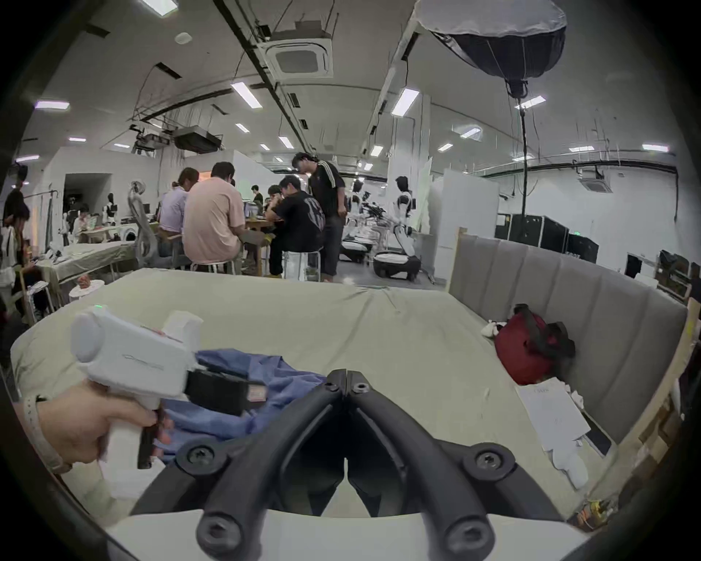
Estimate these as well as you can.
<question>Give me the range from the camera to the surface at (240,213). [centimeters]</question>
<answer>142.0</answer>
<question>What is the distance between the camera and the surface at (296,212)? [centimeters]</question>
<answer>194.4</answer>
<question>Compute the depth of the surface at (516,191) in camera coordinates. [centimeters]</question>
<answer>533.3</answer>
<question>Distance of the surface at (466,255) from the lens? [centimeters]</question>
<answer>98.3</answer>
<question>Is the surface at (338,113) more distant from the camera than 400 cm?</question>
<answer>yep</answer>
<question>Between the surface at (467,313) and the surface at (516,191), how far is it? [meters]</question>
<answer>7.672</answer>
